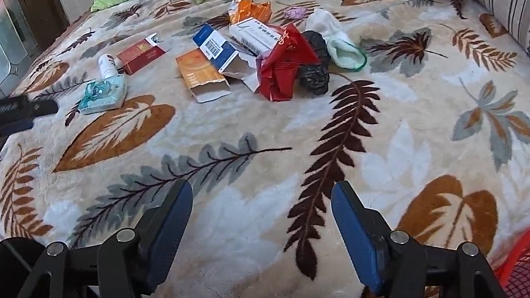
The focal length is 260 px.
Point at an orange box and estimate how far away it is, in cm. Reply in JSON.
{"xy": [200, 73], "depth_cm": 32.3}
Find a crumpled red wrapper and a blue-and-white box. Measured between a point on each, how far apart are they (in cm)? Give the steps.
Crumpled red wrapper: pixel (287, 65), depth: about 27.1 cm
Blue-and-white box: pixel (219, 48), depth: about 33.2 cm
Offset in the image plane: about 9.0 cm
Depth offset = 33.2 - 27.1 = 6.1 cm
Distance = sqrt(offset in the image plane^2 + depth offset^2) = sqrt(9.0^2 + 6.1^2) = 10.9 cm
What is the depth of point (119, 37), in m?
0.50
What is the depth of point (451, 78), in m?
0.29
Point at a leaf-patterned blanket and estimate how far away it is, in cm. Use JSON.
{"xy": [223, 161], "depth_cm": 24.0}
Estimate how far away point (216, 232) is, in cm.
19.5
